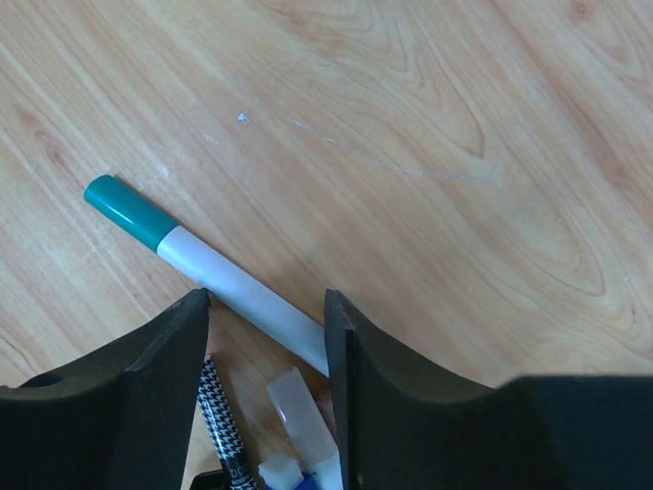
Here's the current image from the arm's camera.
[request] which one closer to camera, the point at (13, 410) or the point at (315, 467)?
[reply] point at (13, 410)
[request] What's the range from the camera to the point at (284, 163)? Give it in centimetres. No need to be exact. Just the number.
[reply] 15
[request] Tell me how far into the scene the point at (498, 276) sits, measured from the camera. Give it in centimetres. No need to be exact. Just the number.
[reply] 15
